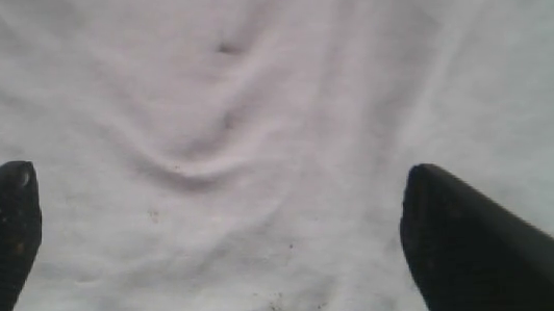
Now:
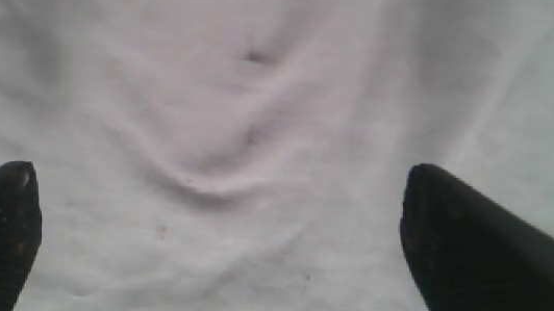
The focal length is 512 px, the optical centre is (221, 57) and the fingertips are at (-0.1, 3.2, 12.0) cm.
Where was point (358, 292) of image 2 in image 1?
[338, 256]
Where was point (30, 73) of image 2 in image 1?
[22, 80]
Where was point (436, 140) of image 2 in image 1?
[394, 111]
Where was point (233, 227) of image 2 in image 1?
[219, 205]
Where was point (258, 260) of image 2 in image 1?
[244, 234]
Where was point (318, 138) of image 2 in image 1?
[288, 119]
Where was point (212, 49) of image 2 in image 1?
[187, 44]
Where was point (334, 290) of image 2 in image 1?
[316, 256]
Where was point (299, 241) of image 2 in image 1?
[279, 214]
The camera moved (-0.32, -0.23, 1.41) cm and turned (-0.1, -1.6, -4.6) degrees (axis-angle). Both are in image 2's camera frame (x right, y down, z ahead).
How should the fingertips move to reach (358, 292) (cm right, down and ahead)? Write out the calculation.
Same point in image 1: (338, 256)
Lens distortion: small
With the camera's turn undone = (338, 256) rotated by (0.1, 1.6, 4.6) degrees = (337, 266)
Shift in y = 266 - 292 = -26 px
Pixels from centre = 266 - 57 = 209 px
Depth = (focal length * move down - pixels from centre * move ahead) / shift = (512 * (-0.23) - 209 * 1.41) / (-26) = (-117.76 - 294.69) / (-26) = -412.45 / (-26) = 15.9 cm
Right of the camera = (x - centre x) * depth / focal length = (358 - 221) * 15.9 / 512 = 4.3 cm
Down from the camera = (y - centre y) * depth / focal length = (292 - 57) * 15.9 / 512 = 7.3 cm
From the fingertips = (right, down, depth) - fingertips = (4.3, 7.3, 15.9) - (-0.1, 3.2, 12.0) = (4.4, 4.1, 3.9) cm
Between the fingers? no
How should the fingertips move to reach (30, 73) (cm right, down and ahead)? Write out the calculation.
Same point in image 1: (22, 80)
Lens distortion: small
With the camera's turn undone = (22, 80) rotated by (0.1, 1.6, 4.6) degrees = (37, 64)
Shift in y = 64 - 73 = -9 px, too small to triangulate
Depth by eye ~ 13.2 cm
Right of the camera = (x - centre x) * depth / focal length = (30 - 221) * 13.2 / 512 = -4.9 cm
Down from the camera = (y - centre y) * depth / focal length = (73 - 57) * 13.2 / 512 = 0.4 cm
From the fingertips = (right, down, depth) - fingertips = (-4.9, 0.4, 13.2) - (-0.1, 3.2, 12.0) = (-4.8, -2.8, 1.2) cm
Between the fingers? no
